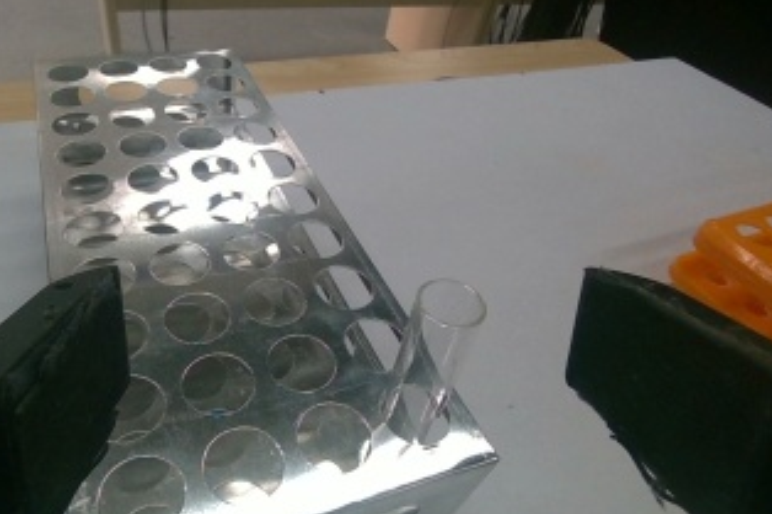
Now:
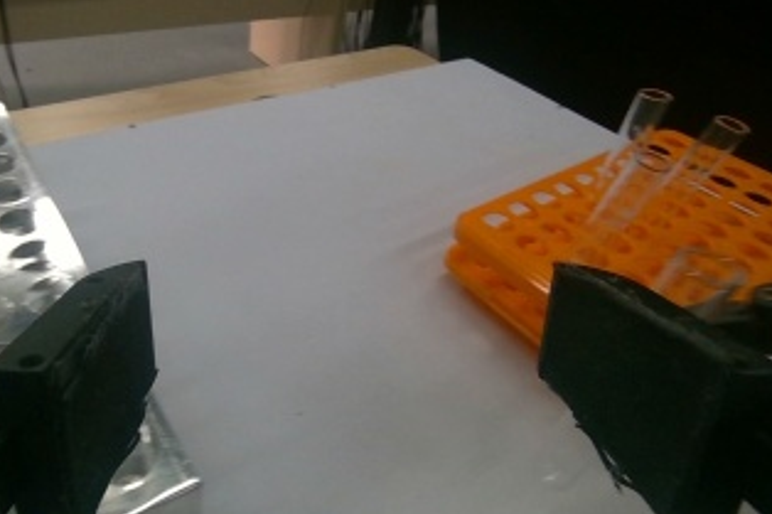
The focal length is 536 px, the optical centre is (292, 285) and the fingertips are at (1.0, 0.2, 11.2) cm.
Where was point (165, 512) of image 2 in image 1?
[459, 481]
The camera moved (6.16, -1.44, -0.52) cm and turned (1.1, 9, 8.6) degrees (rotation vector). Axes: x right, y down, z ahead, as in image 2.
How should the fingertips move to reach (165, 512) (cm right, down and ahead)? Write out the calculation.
Match in image 1: (459, 481)
Lens distortion: small
Without the rotation = (459, 481) rotated by (-1.1, -9, -8.6) degrees = (398, 465)
Parallax in x = 398 - 165 = 233 px
Pixels from centre = 398 - 292 = 106 px
Depth = (focal length * move right - pixels from centre * move ahead) / parallax = (536 * 6.16 - 106 * (-0.52)) / 233 = (3301.76 - (-55.12)) / 233 = 3356.88 / 233 = 14.4 cm
Right of the camera = (x - centre x) * depth / focal length = (165 - 292) * 14.4 / 536 = -3.4 cm
Down from the camera = (y - centre y) * depth / focal length = (512 - 285) * 14.4 / 536 = 6.1 cm
Offset = (right, down, depth) - fingertips = (-3.4, 6.1, 14.4) - (1.0, 0.2, 11.2) = (-4.4, 5.9, 3.2) cm
Between the fingers? no
